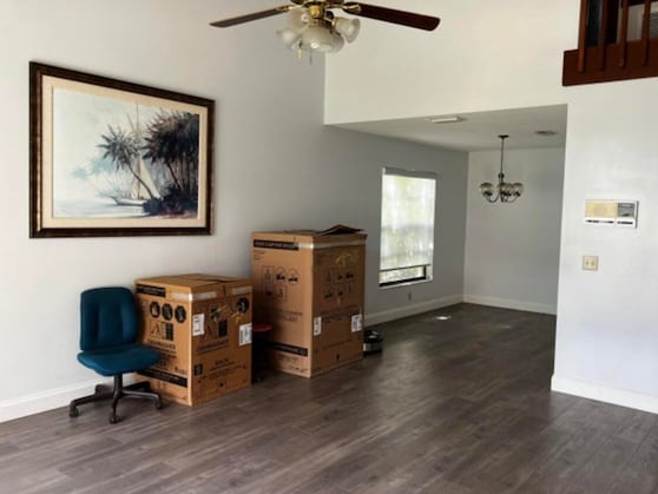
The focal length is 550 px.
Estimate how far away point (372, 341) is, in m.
5.637
